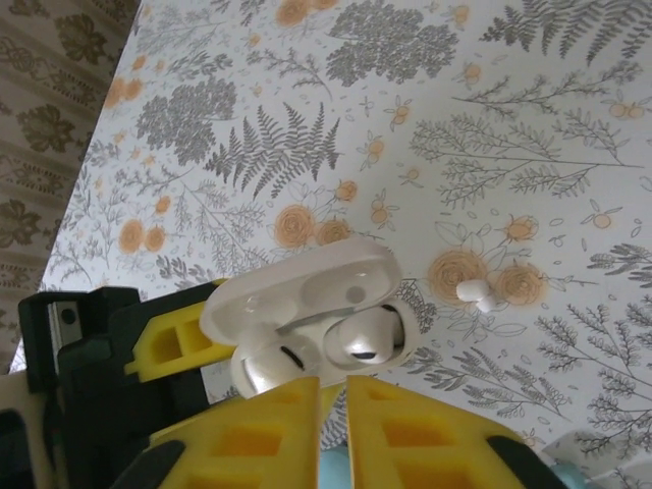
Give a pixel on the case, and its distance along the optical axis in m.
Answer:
(307,295), 0.112 m

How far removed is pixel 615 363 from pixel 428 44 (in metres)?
0.277

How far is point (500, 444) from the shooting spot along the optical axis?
0.200ft

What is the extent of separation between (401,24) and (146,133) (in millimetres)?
321

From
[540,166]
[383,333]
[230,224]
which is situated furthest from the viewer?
[230,224]

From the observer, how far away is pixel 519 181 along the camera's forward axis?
0.282 m

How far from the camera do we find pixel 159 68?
49.9 centimetres

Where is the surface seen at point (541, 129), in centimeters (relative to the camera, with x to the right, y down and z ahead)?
(15.2, -8.2, 28.3)

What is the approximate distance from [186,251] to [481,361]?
0.295m

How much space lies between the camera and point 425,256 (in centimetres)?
30.0

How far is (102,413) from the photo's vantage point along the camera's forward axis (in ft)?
0.433

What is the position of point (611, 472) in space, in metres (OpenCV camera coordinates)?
(0.162, 0.130, 0.225)

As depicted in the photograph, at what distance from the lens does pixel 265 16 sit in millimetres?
434

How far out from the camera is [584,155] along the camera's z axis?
10.50 inches

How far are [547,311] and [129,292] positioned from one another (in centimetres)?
24.5

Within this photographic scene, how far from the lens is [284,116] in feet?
1.281

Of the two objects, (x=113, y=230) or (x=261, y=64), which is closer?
(x=261, y=64)

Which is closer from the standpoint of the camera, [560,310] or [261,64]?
[560,310]
